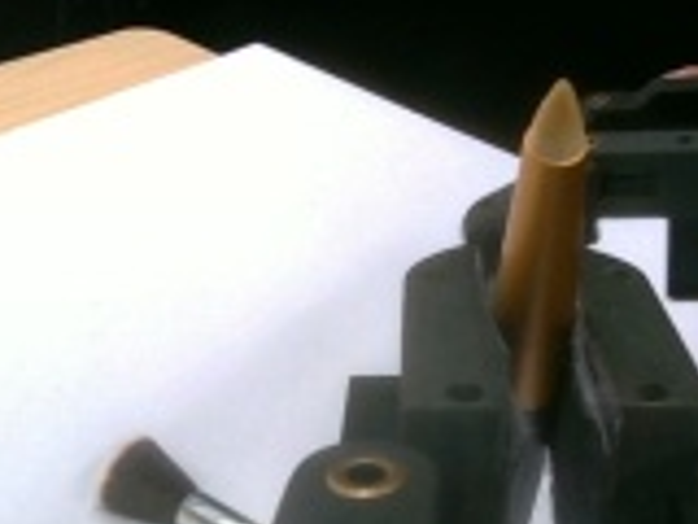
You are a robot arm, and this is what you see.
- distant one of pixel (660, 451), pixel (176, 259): Pixel (176, 259).
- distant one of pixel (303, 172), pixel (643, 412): Pixel (303, 172).
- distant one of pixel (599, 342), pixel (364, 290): Pixel (364, 290).
